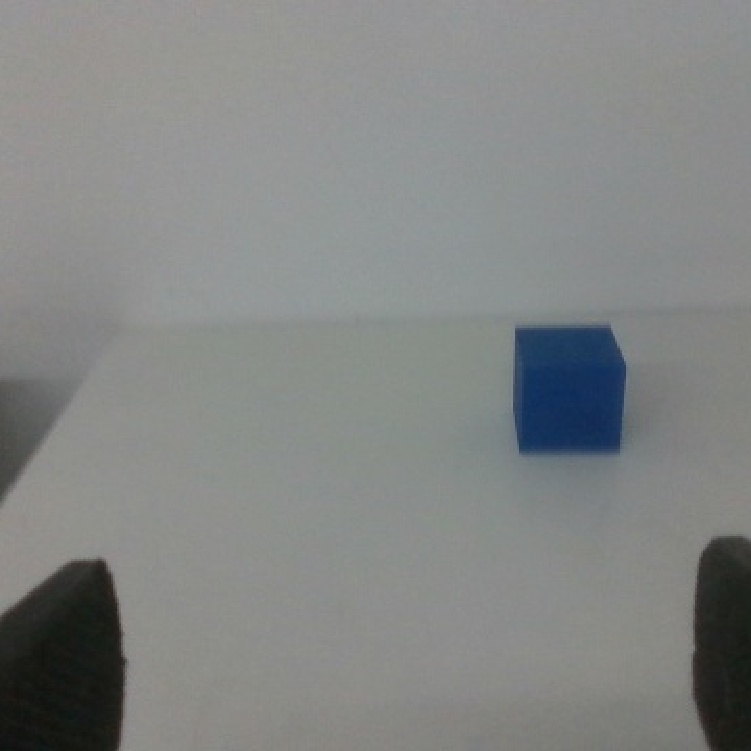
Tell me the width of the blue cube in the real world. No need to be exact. about 5 cm
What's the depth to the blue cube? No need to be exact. about 47 cm
